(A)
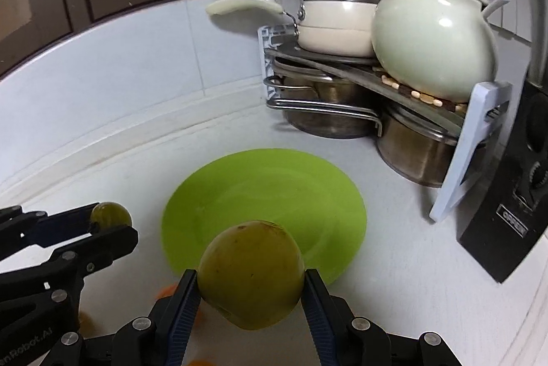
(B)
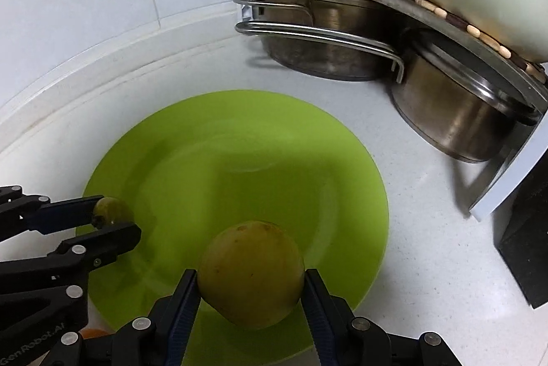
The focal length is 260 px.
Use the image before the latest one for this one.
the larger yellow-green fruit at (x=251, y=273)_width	0.046 meters
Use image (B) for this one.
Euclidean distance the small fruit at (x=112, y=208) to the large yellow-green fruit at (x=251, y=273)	0.098 meters
